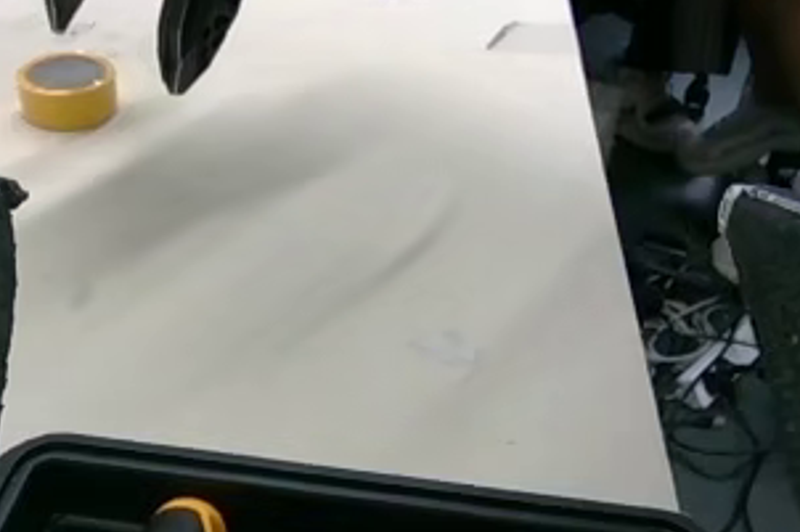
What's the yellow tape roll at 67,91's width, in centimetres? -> 4.3 cm
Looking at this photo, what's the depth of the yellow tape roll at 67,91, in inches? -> 18.4 in
